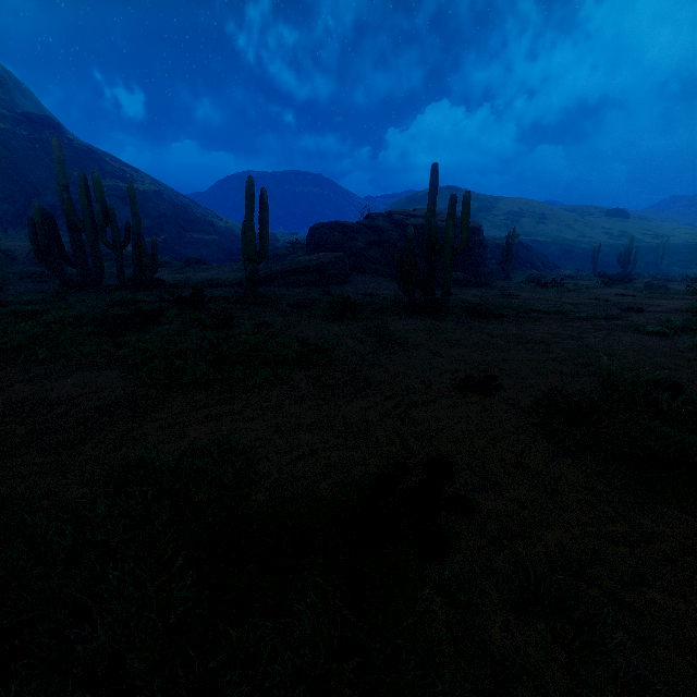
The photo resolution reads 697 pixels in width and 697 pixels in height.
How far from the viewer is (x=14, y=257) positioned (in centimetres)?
2228

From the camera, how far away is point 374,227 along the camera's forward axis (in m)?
23.5

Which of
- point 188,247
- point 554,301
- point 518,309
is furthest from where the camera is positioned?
point 188,247

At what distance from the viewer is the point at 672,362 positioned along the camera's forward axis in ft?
17.2

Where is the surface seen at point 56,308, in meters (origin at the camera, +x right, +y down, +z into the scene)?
(-7.13, -0.97, 8.49)

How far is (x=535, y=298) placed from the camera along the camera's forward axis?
12773 mm

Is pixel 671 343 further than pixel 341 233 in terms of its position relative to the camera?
No

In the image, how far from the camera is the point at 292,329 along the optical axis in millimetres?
7211

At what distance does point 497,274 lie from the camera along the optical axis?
30953 mm

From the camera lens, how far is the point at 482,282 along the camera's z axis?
57.8ft

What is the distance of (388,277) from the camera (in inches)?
794

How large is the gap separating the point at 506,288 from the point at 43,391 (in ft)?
59.3

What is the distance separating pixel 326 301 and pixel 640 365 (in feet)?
25.3

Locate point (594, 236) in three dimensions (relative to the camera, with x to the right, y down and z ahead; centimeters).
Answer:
(4422, -2010, 6275)

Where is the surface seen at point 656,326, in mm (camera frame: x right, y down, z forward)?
(6587, -478, 7461)

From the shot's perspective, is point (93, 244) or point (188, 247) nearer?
point (93, 244)

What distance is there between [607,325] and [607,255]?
59.2 meters

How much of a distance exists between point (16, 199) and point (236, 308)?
137ft

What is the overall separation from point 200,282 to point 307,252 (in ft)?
29.4

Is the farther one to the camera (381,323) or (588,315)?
(588,315)

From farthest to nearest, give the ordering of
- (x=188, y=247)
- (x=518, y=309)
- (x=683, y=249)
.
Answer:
1. (x=683, y=249)
2. (x=188, y=247)
3. (x=518, y=309)

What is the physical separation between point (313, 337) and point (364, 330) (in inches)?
45.0

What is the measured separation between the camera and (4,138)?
1548 inches
